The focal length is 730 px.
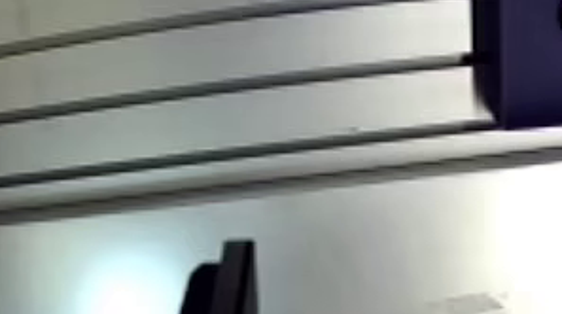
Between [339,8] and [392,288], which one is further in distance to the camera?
[392,288]

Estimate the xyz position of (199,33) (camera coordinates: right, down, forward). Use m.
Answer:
(-0.055, -0.084, 0.488)

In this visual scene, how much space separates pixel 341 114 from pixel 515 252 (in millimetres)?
176

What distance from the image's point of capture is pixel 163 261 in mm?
541

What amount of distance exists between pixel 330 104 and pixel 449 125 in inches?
3.50

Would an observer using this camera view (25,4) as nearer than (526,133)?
Yes

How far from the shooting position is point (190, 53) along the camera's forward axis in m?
0.494

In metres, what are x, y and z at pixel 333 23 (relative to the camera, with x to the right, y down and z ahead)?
(0.036, -0.090, 0.486)

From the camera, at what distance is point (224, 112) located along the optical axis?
51.0 centimetres

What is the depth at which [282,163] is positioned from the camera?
1.720 ft

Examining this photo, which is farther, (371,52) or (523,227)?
(523,227)

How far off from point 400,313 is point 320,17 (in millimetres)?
239

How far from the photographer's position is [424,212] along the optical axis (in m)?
0.527

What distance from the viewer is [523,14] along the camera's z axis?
475 mm

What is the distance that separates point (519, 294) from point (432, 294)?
0.073 m

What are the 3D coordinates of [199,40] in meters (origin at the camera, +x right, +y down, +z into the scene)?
(-0.056, -0.079, 0.491)

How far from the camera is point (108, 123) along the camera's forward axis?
51.3 cm

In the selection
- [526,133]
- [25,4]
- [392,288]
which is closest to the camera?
[25,4]

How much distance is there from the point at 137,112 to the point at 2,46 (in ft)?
0.366

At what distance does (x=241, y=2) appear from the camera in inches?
18.89

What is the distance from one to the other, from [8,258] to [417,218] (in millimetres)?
317

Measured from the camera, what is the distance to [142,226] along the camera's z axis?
1.738ft

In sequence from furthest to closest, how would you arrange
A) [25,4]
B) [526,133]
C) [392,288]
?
[392,288] → [526,133] → [25,4]
